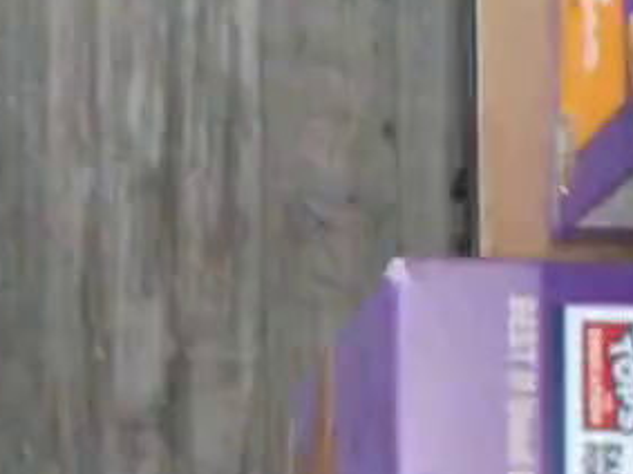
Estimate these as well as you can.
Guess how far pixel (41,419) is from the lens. Roughly 448 mm from the viewpoint.
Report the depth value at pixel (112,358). Approximately 453 mm.
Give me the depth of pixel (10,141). Pixel (10,141) sits about 465 mm away.
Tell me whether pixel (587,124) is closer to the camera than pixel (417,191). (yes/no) yes
